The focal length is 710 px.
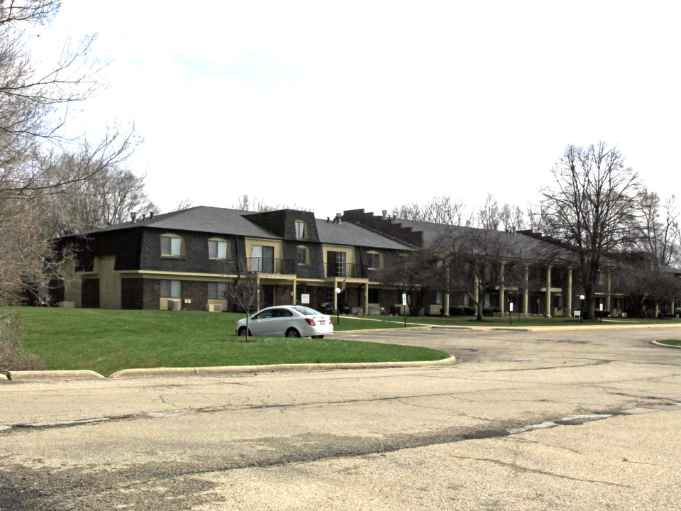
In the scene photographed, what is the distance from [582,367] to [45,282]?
47.7 ft

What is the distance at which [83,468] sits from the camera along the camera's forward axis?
20.3 ft

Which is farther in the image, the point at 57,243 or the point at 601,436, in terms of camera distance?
the point at 57,243

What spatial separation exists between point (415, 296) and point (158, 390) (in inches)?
1761

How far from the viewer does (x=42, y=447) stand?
23.0 ft

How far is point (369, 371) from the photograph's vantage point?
54.2 ft

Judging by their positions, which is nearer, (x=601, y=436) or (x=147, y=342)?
(x=601, y=436)

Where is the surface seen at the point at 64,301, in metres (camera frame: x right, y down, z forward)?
(-18.11, 3.00, 47.50)

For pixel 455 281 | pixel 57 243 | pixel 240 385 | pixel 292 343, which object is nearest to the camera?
pixel 240 385

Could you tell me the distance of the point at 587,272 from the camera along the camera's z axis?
54.7m

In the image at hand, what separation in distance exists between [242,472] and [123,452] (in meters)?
1.38

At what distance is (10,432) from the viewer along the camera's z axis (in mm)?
7747

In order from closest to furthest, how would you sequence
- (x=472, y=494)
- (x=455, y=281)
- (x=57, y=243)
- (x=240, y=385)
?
(x=472, y=494)
(x=240, y=385)
(x=57, y=243)
(x=455, y=281)

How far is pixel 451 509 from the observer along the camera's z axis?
5.27 meters

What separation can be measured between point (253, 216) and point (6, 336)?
38.2 meters

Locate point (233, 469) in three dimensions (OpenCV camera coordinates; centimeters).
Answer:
(-94, 188, 630)

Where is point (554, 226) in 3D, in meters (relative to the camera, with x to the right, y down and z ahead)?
(16.52, -2.22, 54.28)

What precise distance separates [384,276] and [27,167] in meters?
39.7

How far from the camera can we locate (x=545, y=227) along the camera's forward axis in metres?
55.5

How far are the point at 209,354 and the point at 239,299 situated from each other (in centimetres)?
758

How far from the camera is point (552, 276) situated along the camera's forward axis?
234ft

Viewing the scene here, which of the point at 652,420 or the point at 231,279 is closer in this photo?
the point at 652,420

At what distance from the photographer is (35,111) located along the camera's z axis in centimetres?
1368
